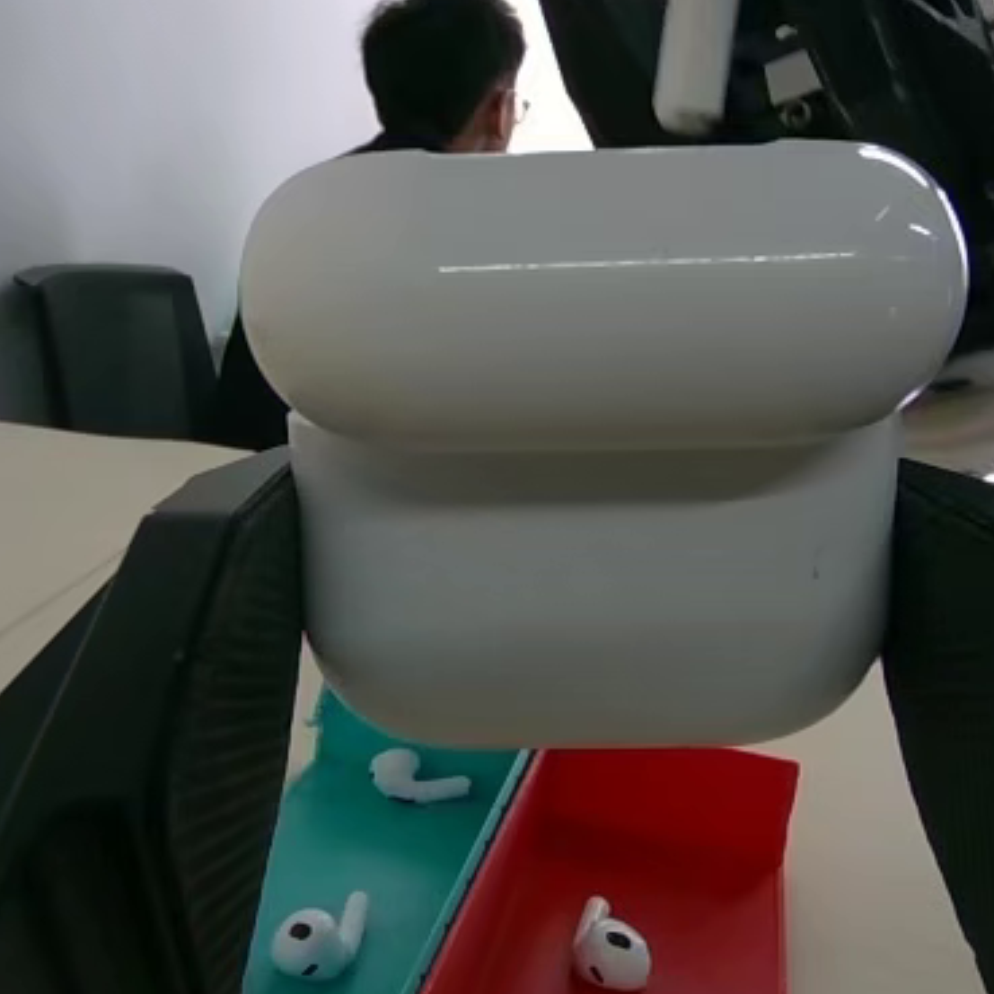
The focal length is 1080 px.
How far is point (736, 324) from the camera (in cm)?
7.4
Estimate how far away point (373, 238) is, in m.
0.077
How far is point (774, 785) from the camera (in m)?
0.312
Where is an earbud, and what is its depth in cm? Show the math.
Pixel: (316, 941)
Opposite edges: (276, 936), (362, 936)
Size in the image = 362 - 276 = 86 px
True size ≈ 2.2 cm
Distance = focal length * true size / size in the image = 1080 * 2.2 / 86 = 27.6 cm
